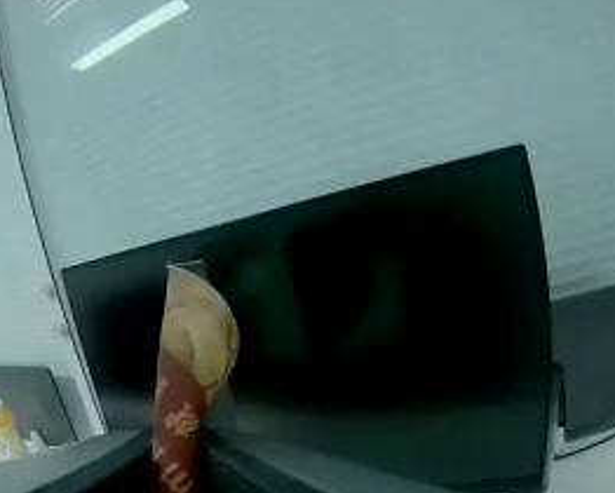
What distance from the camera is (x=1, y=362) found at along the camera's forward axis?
0.680m

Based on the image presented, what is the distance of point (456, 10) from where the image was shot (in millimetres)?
468

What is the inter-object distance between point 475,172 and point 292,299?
8.52 inches

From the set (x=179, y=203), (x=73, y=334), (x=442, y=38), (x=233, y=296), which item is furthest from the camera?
(x=73, y=334)

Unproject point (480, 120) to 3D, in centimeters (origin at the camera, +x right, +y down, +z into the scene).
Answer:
(24.4, -16.9, 49.2)

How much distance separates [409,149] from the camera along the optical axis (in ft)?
1.670

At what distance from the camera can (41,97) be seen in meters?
0.557

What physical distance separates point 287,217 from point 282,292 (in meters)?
0.081

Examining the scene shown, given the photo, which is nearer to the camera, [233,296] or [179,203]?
[233,296]

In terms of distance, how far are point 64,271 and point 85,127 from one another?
11.53 inches

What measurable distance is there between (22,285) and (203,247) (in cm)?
57.9

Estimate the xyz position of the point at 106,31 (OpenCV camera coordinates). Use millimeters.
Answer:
(-335, -405, 520)

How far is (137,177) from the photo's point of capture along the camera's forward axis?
56.1cm

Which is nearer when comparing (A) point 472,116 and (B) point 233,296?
(B) point 233,296

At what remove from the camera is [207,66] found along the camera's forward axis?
0.517 metres

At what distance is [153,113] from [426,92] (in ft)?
1.377

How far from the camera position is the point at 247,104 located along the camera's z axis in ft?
1.709

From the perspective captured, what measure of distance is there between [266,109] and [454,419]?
0.467 metres

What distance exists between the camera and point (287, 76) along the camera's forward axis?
50.9cm

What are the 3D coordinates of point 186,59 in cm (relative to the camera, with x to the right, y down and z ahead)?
(-17.8, -30.8, 51.8)

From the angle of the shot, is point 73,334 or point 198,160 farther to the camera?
point 73,334

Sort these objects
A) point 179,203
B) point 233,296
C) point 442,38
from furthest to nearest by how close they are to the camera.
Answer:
point 179,203, point 442,38, point 233,296

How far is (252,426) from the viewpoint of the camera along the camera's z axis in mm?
414
